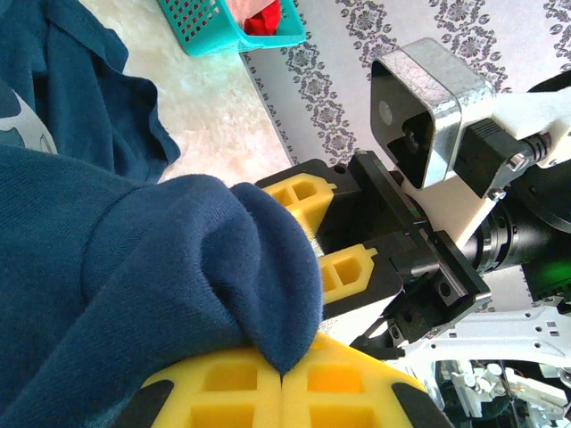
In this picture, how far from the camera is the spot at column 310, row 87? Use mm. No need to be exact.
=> About 693 mm from the camera.
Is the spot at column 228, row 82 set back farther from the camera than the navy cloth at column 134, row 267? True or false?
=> True.
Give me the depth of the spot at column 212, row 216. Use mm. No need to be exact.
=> Roughly 80 mm.
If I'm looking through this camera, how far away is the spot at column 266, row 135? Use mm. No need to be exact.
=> Approximately 624 mm.
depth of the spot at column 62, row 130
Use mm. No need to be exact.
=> About 276 mm from the camera.
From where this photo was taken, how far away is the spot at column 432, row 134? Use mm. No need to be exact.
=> I'd say 116 mm.
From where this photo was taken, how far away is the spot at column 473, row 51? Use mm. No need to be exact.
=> Depth: 562 mm.
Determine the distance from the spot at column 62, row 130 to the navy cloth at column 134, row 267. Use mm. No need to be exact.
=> My estimate is 261 mm.
